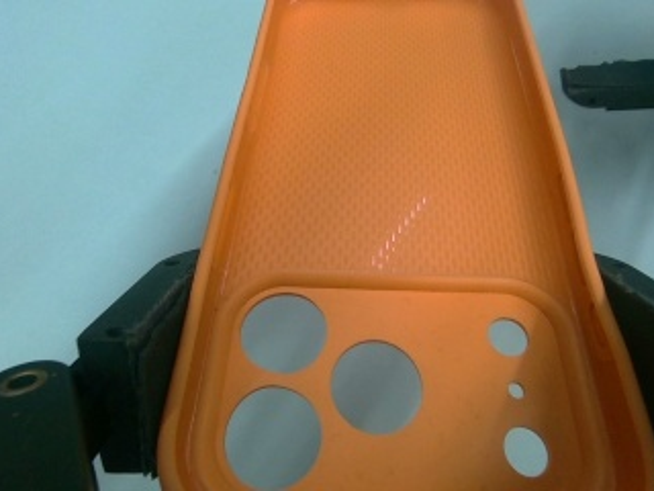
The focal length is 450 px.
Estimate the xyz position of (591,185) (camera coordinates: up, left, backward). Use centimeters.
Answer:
(3.0, -13.1, -21.2)

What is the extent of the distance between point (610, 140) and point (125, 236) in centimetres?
24.2

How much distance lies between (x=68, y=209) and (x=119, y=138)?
0.04m

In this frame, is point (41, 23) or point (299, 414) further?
point (41, 23)

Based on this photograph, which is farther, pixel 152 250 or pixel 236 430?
pixel 152 250

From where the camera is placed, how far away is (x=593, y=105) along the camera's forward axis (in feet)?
0.56

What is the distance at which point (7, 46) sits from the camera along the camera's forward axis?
0.24 meters

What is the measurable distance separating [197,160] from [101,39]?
10.0 cm

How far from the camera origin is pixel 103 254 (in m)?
0.19

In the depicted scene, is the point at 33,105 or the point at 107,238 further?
the point at 33,105

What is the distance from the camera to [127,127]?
0.22 m

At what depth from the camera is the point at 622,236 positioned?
0.658 ft

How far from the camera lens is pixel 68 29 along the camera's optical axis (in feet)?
0.82

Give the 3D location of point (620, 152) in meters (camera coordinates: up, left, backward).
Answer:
(0.048, -0.151, -0.221)

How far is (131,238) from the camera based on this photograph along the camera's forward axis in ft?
0.64

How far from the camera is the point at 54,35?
247 mm

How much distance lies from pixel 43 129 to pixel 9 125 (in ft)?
0.06
